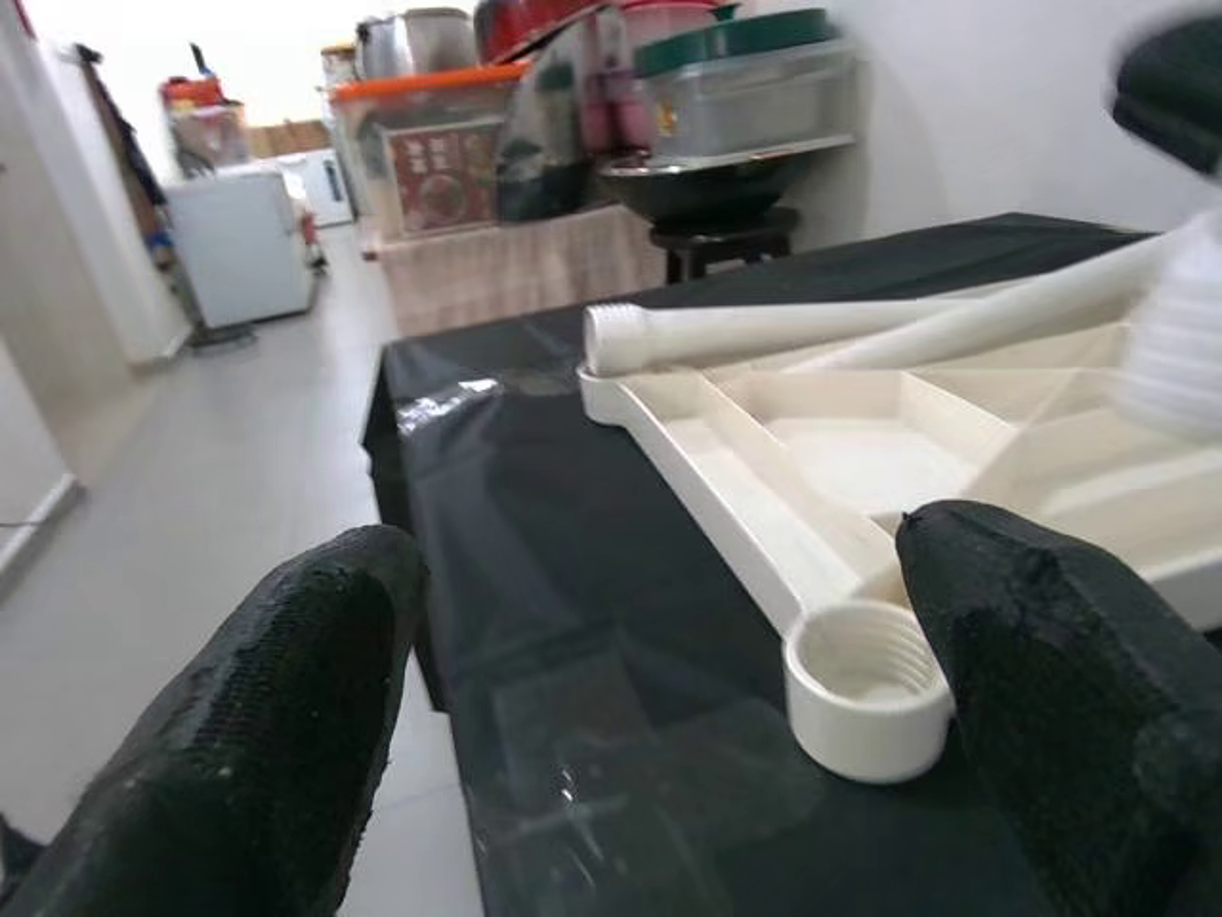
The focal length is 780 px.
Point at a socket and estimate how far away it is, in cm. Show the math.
Position in the image: (865, 686)
Edge pixels: (836, 605), (895, 782)
Span in the image = sqrt((895 - 836)**2 + (782 - 605)**2) = 187 px
True span ~ 6.2 cm
Distance = focal length * true span / span in the image = 780 * 6.2 / 187 = 25.9 cm
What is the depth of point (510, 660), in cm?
34.3
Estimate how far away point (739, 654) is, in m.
0.324
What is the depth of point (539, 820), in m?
0.264
